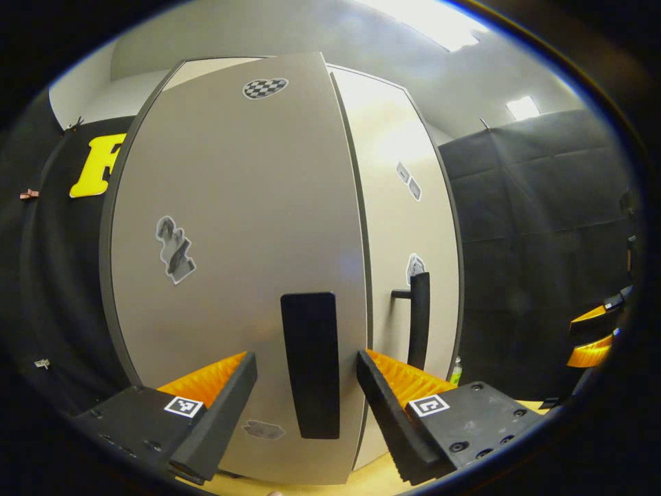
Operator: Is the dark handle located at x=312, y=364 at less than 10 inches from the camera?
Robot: Yes.
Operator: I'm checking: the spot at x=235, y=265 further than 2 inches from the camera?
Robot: Yes.
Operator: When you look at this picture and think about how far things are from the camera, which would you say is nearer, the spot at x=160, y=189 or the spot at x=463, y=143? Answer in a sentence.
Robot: I'd say the spot at x=160, y=189.
